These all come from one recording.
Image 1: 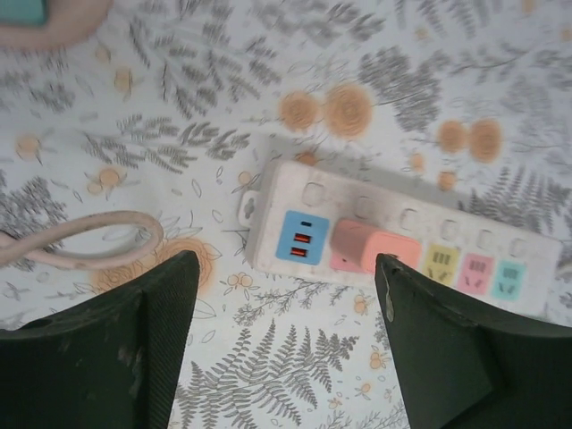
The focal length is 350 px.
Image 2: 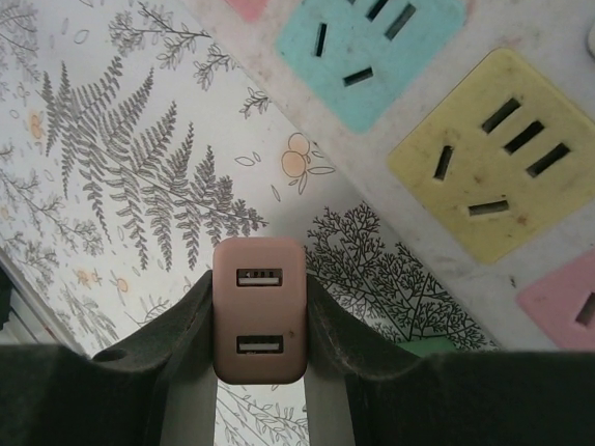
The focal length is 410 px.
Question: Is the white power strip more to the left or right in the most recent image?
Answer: right

